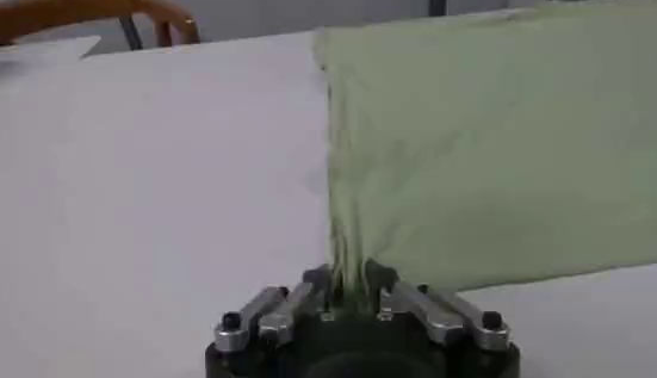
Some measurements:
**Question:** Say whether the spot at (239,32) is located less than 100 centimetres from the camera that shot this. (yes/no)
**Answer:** no

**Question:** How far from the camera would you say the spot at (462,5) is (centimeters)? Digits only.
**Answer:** 159.1

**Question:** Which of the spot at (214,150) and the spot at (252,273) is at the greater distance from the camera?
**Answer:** spot at (214,150)

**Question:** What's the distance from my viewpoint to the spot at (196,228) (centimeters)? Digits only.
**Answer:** 26.4

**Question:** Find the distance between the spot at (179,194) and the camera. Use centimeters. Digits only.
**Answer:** 29.3

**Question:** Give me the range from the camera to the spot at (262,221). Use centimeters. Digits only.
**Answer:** 26.4

